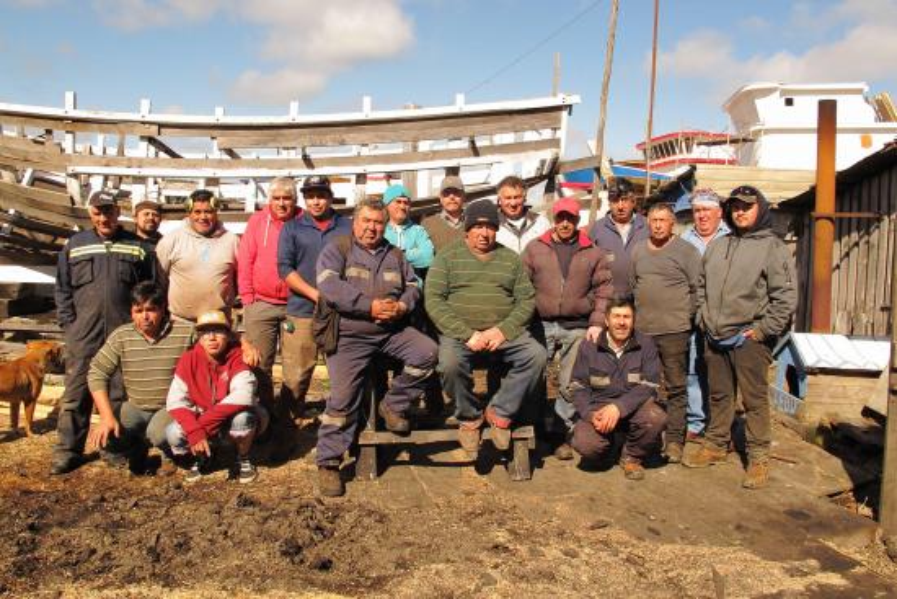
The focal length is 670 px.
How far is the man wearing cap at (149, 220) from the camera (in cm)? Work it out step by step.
Edge pixels: (150, 200), (151, 244)
Physical size ≈ 33.7 cm
Size in pixels = √((151 − 150)² + (244 − 200)²) = 44 px
Depth = focal length × physical size ÷ size in pixels = 670 × 33.7 ÷ 44 = 513.2 cm
